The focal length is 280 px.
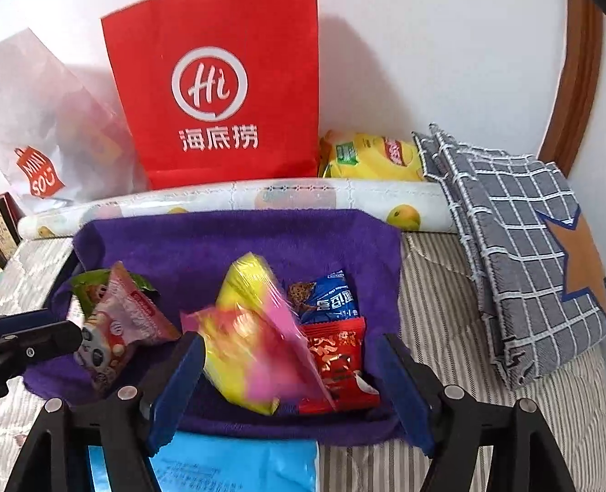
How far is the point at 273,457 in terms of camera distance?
0.376ft

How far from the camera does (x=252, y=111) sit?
0.878 ft

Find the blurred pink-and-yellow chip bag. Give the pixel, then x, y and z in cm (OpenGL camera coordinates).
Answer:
(254, 334), at (-2.8, -5.2, -15.9)

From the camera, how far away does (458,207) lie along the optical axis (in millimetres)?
280

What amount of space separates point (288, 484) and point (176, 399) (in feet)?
0.275

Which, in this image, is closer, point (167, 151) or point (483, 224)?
point (483, 224)

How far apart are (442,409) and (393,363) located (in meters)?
0.028

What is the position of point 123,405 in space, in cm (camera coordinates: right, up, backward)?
(-5.2, -4.5, -5.9)

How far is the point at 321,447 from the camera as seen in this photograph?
0.163 m

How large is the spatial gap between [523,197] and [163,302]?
17.73 inches

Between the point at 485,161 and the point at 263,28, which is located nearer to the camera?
the point at 263,28

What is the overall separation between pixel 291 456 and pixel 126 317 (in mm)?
156

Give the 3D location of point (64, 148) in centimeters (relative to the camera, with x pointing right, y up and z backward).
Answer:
(-29.5, 13.0, -24.2)

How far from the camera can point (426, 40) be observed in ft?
0.966

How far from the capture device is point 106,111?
292 millimetres

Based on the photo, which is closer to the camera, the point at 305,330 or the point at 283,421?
the point at 283,421

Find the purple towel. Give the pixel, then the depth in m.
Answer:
[204,247], 0.288 m

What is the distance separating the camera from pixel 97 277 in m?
0.194

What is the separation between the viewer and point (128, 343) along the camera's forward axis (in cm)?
17.7
